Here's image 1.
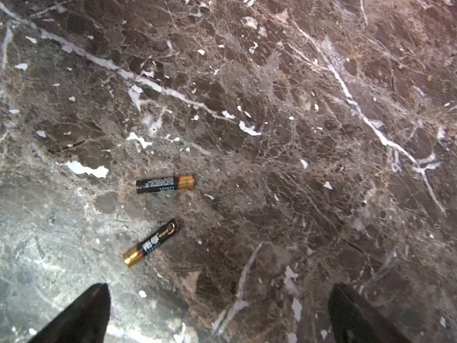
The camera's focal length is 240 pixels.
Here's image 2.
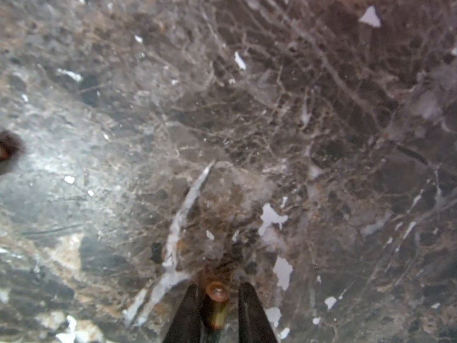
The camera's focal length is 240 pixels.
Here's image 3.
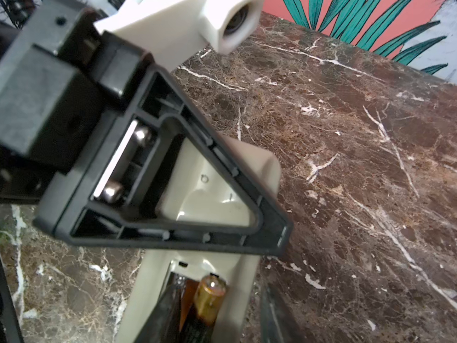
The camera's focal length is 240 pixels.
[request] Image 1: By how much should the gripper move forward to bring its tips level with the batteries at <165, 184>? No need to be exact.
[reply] About 9 centimeters.
